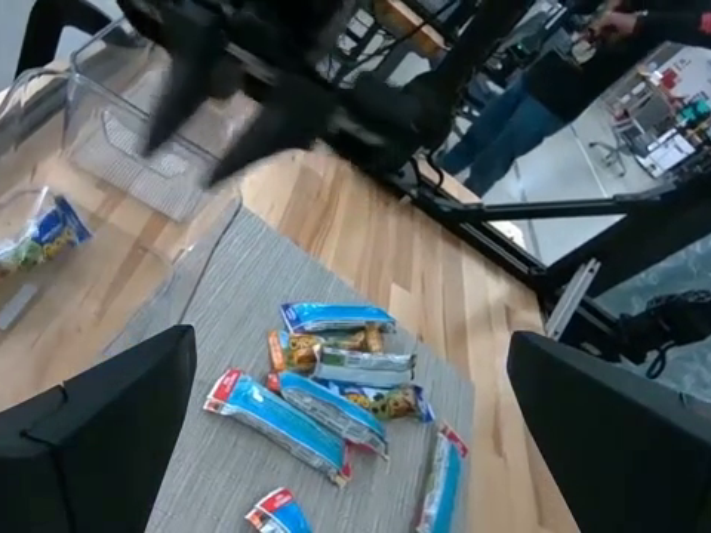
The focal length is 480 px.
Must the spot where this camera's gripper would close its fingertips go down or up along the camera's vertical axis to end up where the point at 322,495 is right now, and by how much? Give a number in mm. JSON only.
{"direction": "down", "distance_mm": 168}

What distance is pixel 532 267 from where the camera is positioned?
888 millimetres

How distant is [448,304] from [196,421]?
0.417 metres

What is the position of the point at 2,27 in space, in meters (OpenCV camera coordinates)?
(-1.272, -0.863, 1.622)

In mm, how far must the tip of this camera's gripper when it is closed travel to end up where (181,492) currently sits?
280

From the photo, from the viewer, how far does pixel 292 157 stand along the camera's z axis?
2.147 feet

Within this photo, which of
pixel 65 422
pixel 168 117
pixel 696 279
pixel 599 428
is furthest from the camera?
pixel 696 279

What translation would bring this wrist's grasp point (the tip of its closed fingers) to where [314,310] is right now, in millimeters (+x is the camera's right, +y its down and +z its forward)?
(-44, 25, 386)

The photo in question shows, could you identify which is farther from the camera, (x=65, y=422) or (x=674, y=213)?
(x=674, y=213)

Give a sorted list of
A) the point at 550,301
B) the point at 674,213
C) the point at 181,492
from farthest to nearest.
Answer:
the point at 550,301 > the point at 674,213 > the point at 181,492

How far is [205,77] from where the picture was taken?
27.0 cm

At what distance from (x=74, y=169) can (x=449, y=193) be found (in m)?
0.605

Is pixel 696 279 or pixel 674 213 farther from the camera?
pixel 696 279

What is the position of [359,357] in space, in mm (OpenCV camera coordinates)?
(3, 89, 470)

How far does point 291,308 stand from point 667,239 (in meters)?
0.619

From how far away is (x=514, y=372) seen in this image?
10.8 centimetres

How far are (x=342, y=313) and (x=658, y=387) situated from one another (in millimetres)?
442

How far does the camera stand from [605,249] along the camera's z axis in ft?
2.643

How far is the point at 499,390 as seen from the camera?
2.094 ft

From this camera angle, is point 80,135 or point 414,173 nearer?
point 80,135

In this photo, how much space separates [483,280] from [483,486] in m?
0.358

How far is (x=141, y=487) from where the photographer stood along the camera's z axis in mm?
78

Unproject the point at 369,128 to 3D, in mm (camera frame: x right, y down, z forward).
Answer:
(8, -79, 277)

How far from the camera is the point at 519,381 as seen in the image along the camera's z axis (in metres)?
0.105

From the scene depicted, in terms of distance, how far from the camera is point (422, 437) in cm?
49.9

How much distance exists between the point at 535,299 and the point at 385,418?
1.636 ft

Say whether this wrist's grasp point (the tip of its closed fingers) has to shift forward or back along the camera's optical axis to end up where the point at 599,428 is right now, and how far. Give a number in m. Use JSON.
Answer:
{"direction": "back", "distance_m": 0.029}
